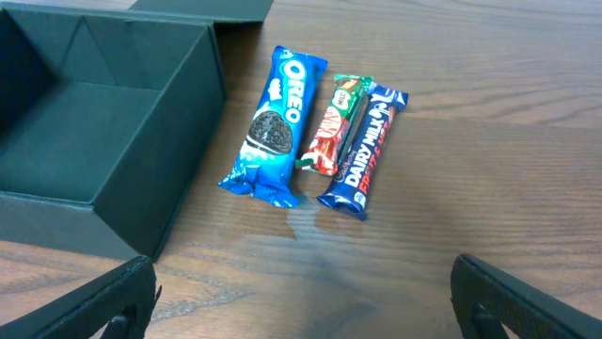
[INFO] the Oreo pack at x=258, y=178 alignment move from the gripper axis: left: 2.9 cm / down: 2.4 cm
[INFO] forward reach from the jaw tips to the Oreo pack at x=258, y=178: 11.9 cm
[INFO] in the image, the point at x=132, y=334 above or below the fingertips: below
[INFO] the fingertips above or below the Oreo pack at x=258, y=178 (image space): below
